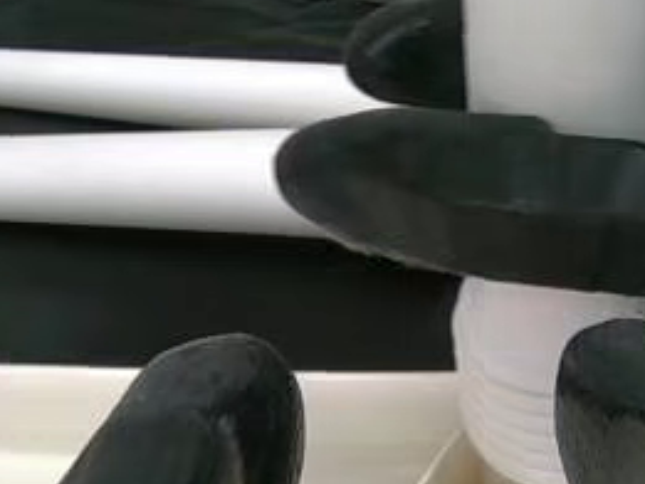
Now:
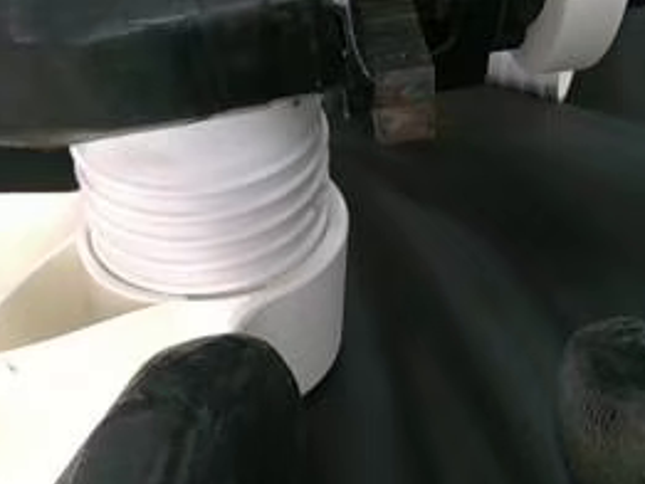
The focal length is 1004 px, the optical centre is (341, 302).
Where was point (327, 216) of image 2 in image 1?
hidden
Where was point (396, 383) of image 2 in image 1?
out of view
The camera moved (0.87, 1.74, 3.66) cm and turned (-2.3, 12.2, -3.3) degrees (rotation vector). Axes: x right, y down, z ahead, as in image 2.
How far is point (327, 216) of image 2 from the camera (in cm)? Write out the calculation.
Match in image 1: hidden, so can't triangulate
Estimated depth ≈ 19.0 cm
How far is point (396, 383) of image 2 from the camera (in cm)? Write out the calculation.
Match in image 1: out of view, so can't triangulate
Estimated depth ≈ 21.6 cm
